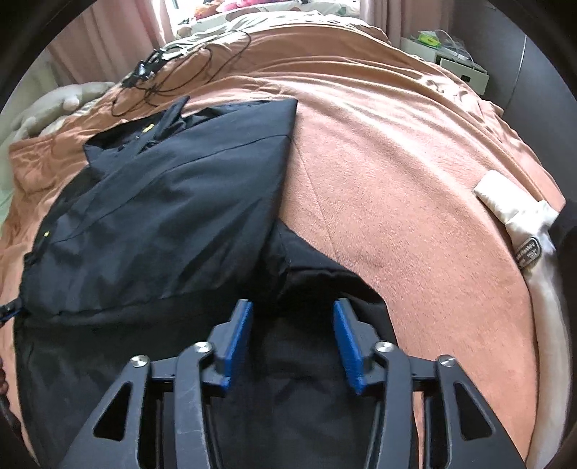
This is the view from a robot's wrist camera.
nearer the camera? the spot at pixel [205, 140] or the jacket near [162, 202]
jacket near [162, 202]
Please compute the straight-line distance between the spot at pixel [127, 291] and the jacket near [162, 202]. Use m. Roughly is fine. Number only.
0.08
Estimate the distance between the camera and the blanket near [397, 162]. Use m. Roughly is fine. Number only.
0.17
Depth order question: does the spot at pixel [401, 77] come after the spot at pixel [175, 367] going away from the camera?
yes
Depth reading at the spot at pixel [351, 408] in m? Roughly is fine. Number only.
0.08
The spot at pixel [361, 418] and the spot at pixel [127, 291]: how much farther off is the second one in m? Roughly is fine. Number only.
0.04
